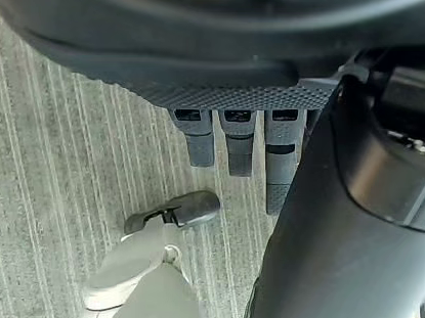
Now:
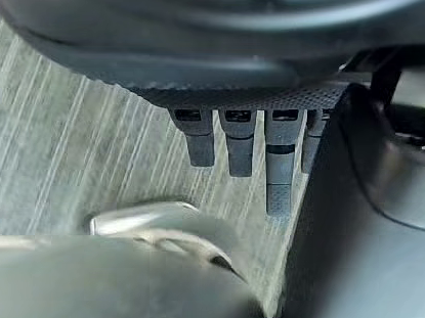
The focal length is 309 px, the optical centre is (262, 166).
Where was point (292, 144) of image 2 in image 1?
on the gripper
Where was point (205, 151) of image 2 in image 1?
on the gripper
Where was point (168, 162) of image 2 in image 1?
hidden
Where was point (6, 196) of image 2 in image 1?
out of view
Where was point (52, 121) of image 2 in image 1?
[3, 71]
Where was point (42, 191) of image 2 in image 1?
[24, 140]
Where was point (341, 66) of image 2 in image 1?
on the gripper
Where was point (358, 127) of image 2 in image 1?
on the gripper
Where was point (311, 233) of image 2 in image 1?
on the gripper
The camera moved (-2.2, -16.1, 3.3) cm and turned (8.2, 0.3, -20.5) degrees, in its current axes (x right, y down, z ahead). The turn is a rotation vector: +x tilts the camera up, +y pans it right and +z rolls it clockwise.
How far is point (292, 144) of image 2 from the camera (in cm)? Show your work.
Same point in image 1: it moves with the camera, so can't triangulate
Depth by eye: about 14.8 cm
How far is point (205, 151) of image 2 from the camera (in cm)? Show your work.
Same point in image 1: it moves with the camera, so can't triangulate
Depth by eye: about 16.6 cm
